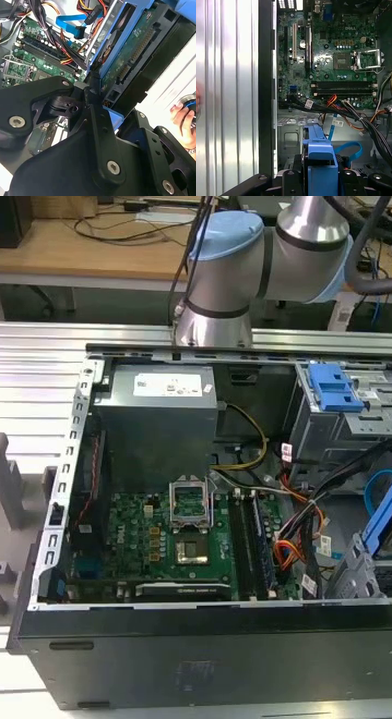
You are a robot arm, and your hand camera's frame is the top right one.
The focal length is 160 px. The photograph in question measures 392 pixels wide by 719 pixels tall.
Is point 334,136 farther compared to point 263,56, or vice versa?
point 334,136

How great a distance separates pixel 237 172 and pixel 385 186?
408mm

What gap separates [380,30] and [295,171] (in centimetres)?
40.8

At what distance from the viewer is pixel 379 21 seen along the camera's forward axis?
388mm

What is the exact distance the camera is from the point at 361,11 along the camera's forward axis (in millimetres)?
345

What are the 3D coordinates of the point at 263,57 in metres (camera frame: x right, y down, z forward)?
(-0.045, -0.060, 0.246)

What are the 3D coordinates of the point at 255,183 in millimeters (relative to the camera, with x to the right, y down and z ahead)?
(-23, 53, 100)

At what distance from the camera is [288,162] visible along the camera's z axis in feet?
1.331

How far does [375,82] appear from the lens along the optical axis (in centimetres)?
37.8

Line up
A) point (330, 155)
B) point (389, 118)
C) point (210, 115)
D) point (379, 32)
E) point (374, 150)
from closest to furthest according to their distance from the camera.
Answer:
1. point (330, 155)
2. point (389, 118)
3. point (374, 150)
4. point (379, 32)
5. point (210, 115)

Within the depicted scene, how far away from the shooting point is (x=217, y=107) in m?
0.430

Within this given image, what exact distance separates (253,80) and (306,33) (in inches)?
7.17

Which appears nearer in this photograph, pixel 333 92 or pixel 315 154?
pixel 315 154

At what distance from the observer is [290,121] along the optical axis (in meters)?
0.260

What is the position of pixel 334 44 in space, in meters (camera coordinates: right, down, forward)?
(0.101, -0.132, 0.397)

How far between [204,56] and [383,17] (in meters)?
0.453

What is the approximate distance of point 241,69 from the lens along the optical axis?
42.9cm

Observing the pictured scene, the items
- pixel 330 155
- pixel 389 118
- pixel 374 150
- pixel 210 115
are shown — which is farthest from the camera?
pixel 210 115

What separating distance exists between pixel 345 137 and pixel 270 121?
24.2 cm

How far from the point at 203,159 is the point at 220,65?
0.247 meters

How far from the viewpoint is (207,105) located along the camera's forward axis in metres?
0.431

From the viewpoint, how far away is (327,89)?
38.5 cm
